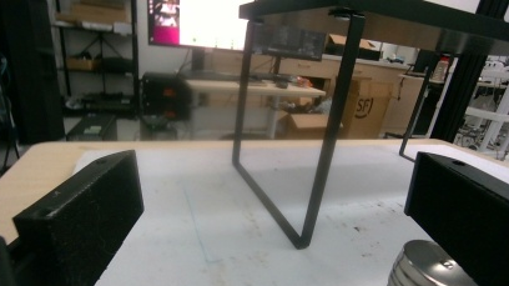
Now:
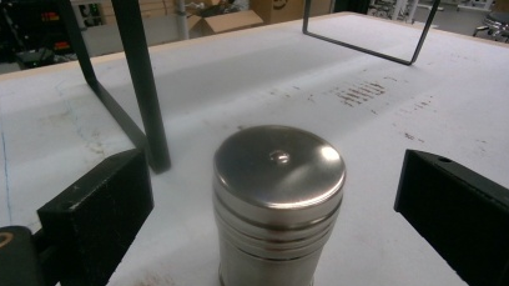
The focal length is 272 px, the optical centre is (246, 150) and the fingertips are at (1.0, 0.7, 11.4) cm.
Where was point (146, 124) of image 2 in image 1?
[309, 211]
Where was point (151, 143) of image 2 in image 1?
[306, 225]
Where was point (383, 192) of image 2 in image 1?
out of view
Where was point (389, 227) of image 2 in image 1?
out of view
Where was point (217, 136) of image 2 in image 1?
[339, 231]
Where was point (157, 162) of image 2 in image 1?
[299, 240]
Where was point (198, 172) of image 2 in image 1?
[329, 257]
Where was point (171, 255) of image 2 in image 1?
out of view
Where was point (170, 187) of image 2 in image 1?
[309, 263]
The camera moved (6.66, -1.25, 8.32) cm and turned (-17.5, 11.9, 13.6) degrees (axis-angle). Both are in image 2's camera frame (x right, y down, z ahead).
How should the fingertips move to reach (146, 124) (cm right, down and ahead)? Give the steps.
Match in image 1: (309, 211)
Lens distortion: small
Without the rotation = (309, 211) rotated by (17.5, -11.9, -13.6) degrees = (253, 118)
Parallax in x = 253 - 146 = 107 px
Pixels from centre = 253 - 246 = 7 px
Depth = (focal length · move right - pixels from centre · move ahead) / parallax = (272 · 6.66 - 7 · 8.32) / 107 = (1811.52 - 58.24) / 107 = 1753.28 / 107 = 16.4 cm
Right of the camera = (x - centre x) · depth / focal length = (146 - 246) · 16.4 / 272 = -6.0 cm
Down from the camera = (y - centre y) · depth / focal length = (124 - 150) · 16.4 / 272 = -1.6 cm
Offset = (right, down, depth) - fingertips = (-6.0, -1.6, 16.4) - (1.0, 0.7, 11.4) = (-7.0, -2.3, 5.0) cm
Between the fingers? no
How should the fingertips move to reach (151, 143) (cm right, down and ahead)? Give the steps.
Match in image 1: (306, 225)
Lens distortion: small
Without the rotation = (306, 225) rotated by (17.5, -11.9, -13.6) degrees = (253, 131)
Parallax in x = 253 - 151 = 102 px
Pixels from centre = 253 - 246 = 7 px
Depth = (focal length · move right - pixels from centre · move ahead) / parallax = (272 · 6.66 - 7 · 8.32) / 102 = (1811.52 - 58.24) / 102 = 1753.28 / 102 = 17.2 cm
Right of the camera = (x - centre x) · depth / focal length = (151 - 246) · 17.2 / 272 = -6.0 cm
Down from the camera = (y - centre y) · depth / focal length = (143 - 150) · 17.2 / 272 = -0.4 cm
Offset = (right, down, depth) - fingertips = (-6.0, -0.4, 17.2) - (1.0, 0.7, 11.4) = (-7.0, -1.1, 5.8) cm
Between the fingers? no
